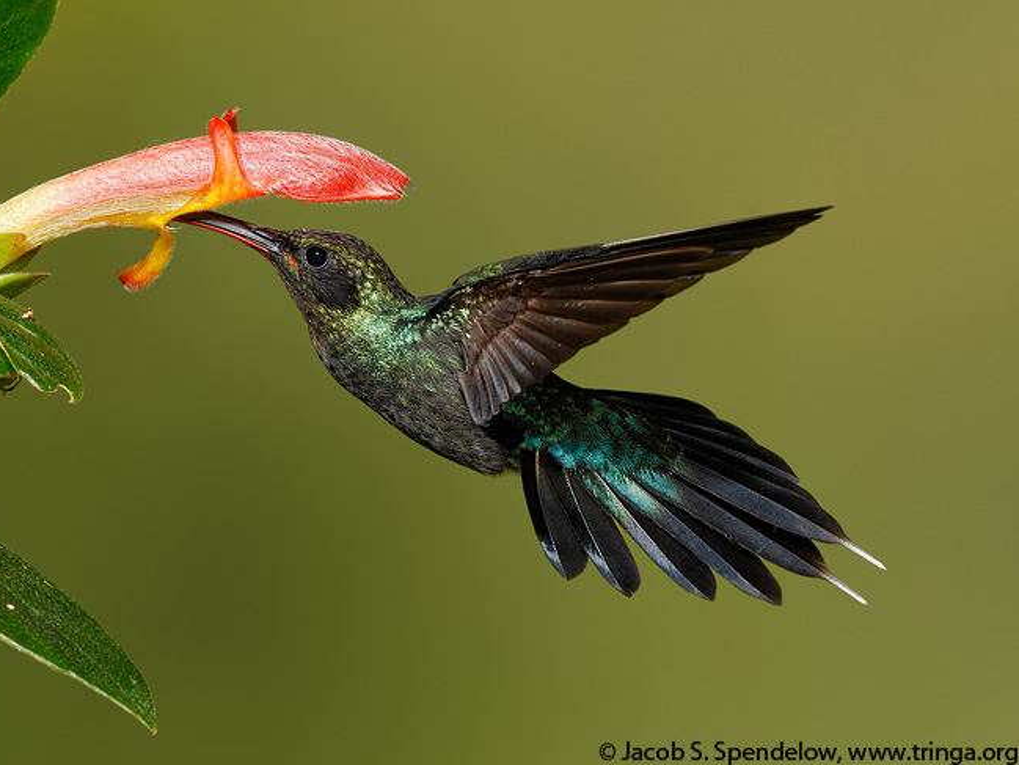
Query: What depth would a depth sensor at the camera report for the hummingbird at pixel (553, 421)?
Result: 32.3 centimetres.
